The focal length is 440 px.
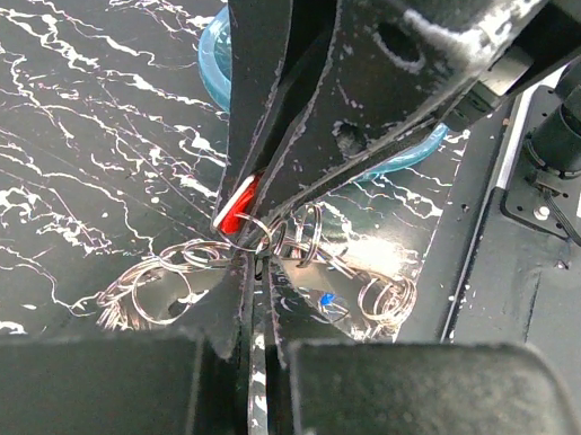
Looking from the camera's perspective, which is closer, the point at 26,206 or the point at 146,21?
the point at 26,206

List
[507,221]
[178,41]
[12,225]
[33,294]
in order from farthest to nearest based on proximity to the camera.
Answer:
[178,41] → [507,221] → [12,225] → [33,294]

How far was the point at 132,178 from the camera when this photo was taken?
1.417ft

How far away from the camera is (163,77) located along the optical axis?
49.6cm

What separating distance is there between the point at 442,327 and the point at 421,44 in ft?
1.27

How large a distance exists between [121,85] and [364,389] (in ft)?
1.70

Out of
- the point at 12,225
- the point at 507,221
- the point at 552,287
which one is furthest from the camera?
the point at 507,221

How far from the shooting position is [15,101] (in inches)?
18.12

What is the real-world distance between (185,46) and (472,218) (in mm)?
382

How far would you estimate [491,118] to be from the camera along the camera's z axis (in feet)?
1.73

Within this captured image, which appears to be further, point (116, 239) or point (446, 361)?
point (116, 239)

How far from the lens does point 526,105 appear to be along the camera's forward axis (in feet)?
1.75

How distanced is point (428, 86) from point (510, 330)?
40.1cm

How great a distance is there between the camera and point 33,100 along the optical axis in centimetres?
46.3

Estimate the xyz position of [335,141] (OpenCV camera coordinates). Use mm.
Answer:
(10, -16, 94)

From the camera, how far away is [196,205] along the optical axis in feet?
1.40

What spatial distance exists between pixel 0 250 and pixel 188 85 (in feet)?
0.85

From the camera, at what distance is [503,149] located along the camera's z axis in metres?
0.50

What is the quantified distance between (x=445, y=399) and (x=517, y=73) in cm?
8.5

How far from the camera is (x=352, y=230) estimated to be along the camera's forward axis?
433 millimetres

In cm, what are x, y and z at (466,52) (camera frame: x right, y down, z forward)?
(2.1, -2.0, 5.3)

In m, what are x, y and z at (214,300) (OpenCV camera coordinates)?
(-0.017, 0.019, 0.100)

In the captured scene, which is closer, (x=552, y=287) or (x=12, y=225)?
(x=12, y=225)
